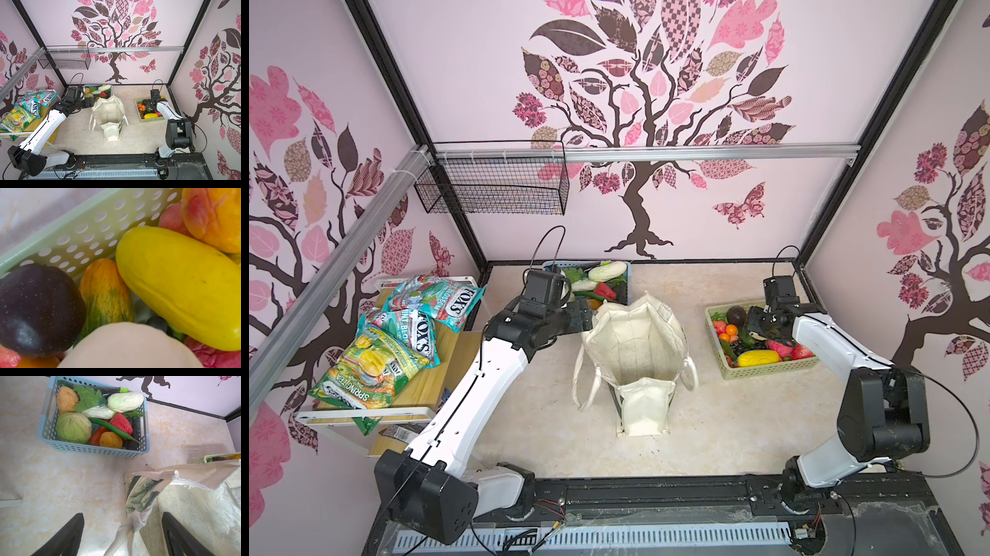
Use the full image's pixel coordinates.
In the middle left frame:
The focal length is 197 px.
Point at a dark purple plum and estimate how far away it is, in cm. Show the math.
Position in the image: (35, 309)
Edges: (30, 264), (42, 356)
Size in the image = √((42 − 30)² + (356 − 264)²) = 93 px
Physical size ≈ 5.3 cm
Depth = focal length × physical size / size in the image = 197 × 5.3 / 93 = 11.2 cm
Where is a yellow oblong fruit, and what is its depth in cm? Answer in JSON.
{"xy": [187, 288], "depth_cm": 11.3}
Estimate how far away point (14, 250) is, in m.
0.125
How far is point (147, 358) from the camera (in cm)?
7.2
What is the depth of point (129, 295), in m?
0.160
